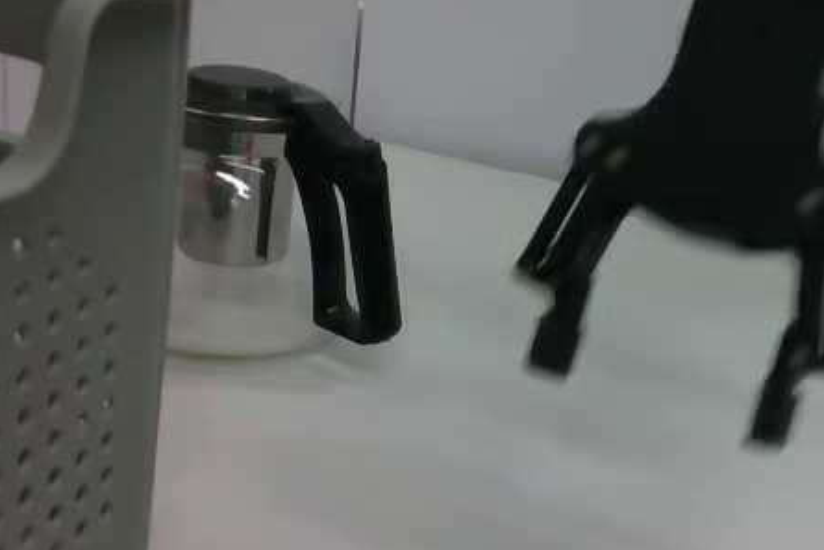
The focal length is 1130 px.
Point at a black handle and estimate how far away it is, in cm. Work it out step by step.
Location: (328, 158)
Opposite edges: (324, 96), (367, 343)
Apparent span = sqrt((367 - 324)**2 + (343 - 96)**2) = 251 px
Real span ~ 11.1 cm
Depth = focal length * real span / apparent span = 1130 * 11.1 / 251 = 50.0 cm
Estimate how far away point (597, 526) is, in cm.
43.2
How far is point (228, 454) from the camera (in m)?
0.444
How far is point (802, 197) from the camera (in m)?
0.329
